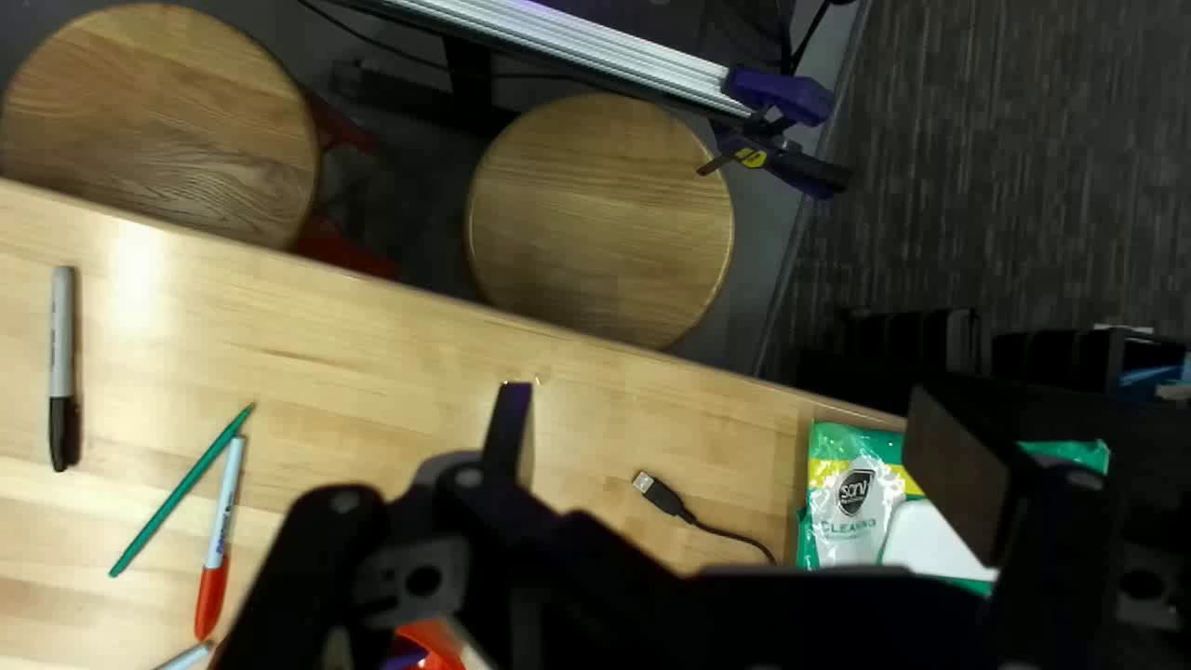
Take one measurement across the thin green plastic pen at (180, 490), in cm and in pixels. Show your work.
Real span: about 14.9 cm
Endpoints: (110, 576), (252, 404)
Span in the image = sqrt((252 - 110)^2 + (576 - 404)^2) = 223 px
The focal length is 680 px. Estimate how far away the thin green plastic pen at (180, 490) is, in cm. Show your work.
Depth = focal length * real span / span in the image = 680 * 14.9 / 223 = 45.4 cm
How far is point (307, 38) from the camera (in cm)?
132.8
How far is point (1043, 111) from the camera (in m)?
1.48
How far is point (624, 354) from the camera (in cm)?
51.7
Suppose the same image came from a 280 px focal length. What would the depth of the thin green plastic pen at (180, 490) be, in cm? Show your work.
Depth = focal length * real span / span in the image = 280 * 14.9 / 223 = 18.7 cm
